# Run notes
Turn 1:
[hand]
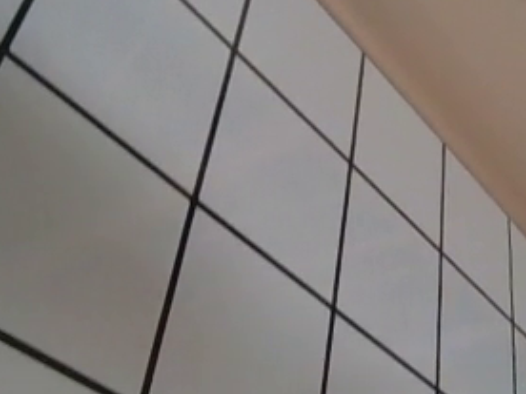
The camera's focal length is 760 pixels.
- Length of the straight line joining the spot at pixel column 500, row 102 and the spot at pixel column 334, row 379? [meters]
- 0.295 m.
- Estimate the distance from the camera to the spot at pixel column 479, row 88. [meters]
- 0.561 m.
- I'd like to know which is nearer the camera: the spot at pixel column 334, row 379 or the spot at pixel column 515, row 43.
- The spot at pixel column 334, row 379.
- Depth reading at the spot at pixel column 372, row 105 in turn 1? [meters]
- 0.492 m.
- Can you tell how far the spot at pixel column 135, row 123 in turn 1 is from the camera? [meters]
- 0.321 m.
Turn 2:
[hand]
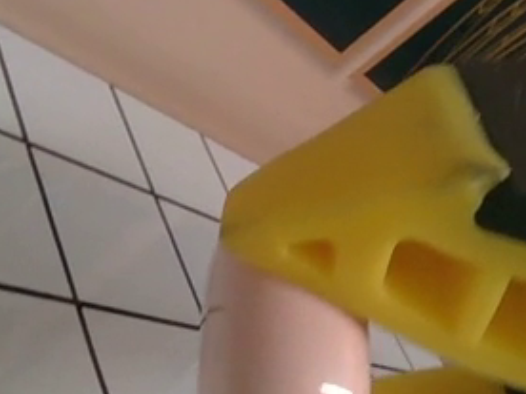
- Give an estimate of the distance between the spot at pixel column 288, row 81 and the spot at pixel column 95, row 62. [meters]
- 0.175 m.
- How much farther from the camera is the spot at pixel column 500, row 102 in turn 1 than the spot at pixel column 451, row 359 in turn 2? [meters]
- 0.473 m.
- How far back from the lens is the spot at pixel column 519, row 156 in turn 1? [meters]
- 0.605 m.
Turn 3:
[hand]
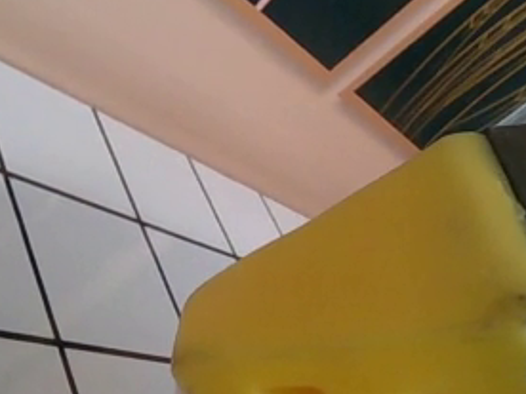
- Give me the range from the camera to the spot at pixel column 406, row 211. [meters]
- 0.075 m.
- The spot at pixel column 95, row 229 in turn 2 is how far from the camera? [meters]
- 0.395 m.
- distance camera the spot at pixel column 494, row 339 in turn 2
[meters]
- 0.091 m.
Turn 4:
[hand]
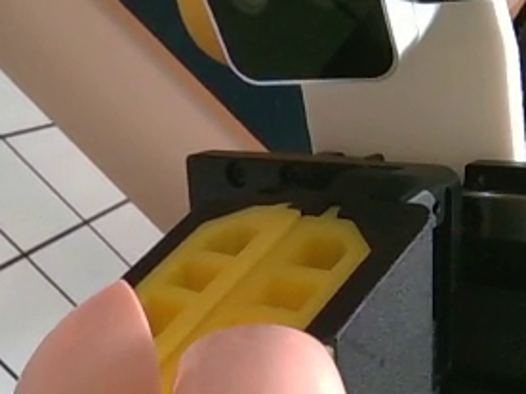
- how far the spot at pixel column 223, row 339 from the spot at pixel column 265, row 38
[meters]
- 0.090 m.
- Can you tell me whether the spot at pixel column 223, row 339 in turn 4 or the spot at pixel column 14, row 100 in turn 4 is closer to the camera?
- The spot at pixel column 223, row 339 in turn 4.
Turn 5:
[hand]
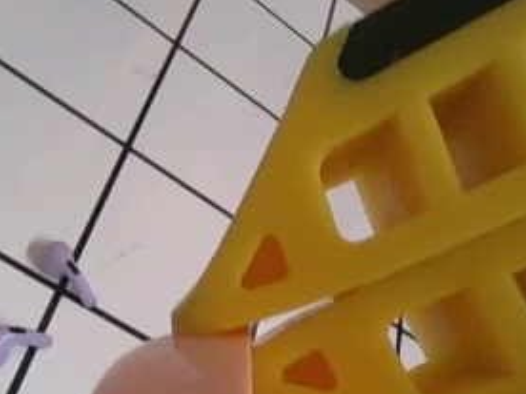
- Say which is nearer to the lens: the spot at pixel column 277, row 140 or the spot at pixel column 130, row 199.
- The spot at pixel column 277, row 140.
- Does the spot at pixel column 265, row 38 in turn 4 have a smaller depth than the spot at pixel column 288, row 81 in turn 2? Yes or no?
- Yes.
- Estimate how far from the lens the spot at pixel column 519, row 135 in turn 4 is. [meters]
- 0.162 m.
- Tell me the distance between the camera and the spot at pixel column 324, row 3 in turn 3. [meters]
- 0.572 m.
